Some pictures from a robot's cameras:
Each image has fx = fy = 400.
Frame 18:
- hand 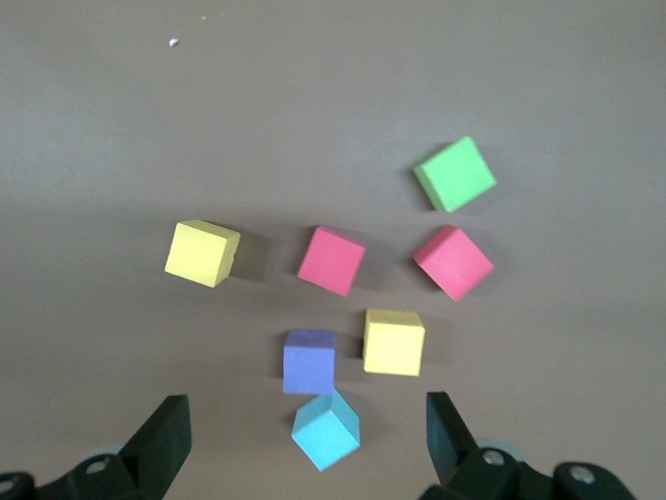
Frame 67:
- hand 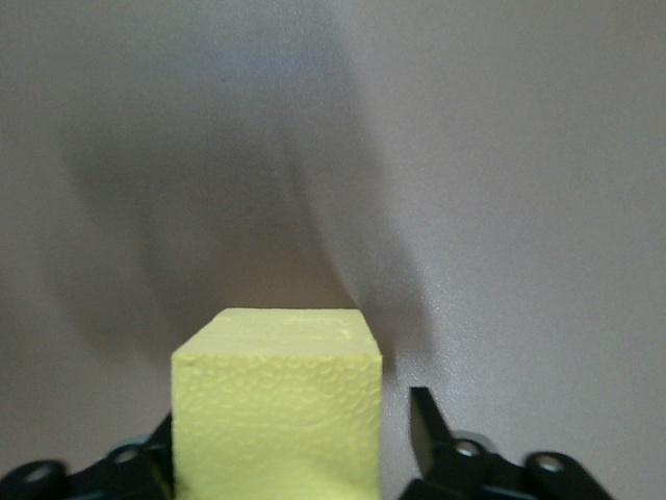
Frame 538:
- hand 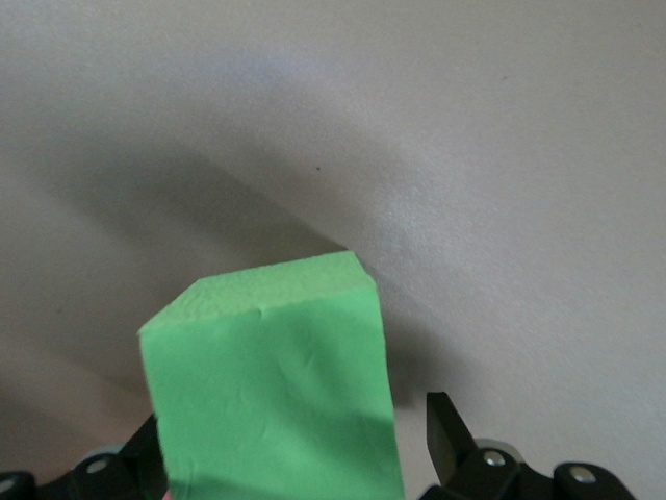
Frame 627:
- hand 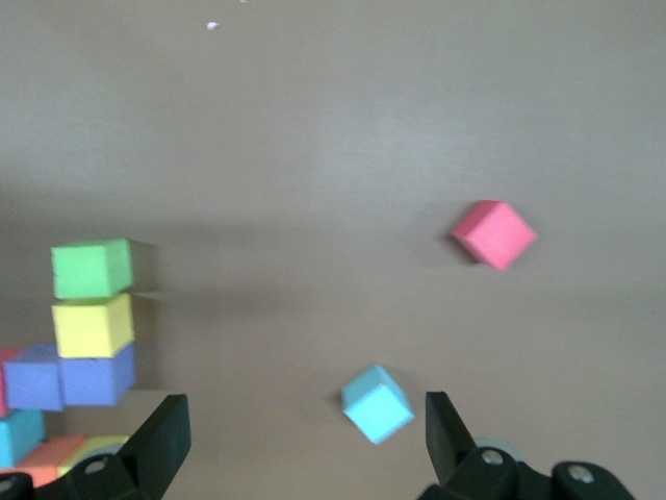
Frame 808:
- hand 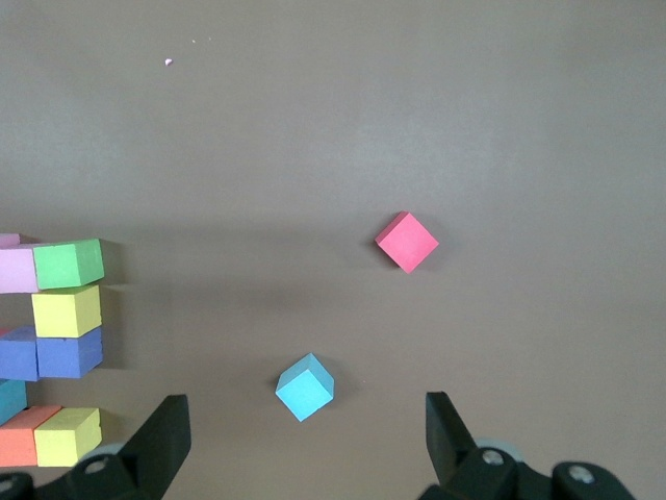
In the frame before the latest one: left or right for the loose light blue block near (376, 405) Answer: right
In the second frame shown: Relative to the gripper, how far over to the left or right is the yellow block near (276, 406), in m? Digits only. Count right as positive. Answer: -0.005
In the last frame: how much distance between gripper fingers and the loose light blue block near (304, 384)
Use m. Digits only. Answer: 0.427
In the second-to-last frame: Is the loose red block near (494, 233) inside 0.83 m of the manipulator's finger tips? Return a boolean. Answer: true
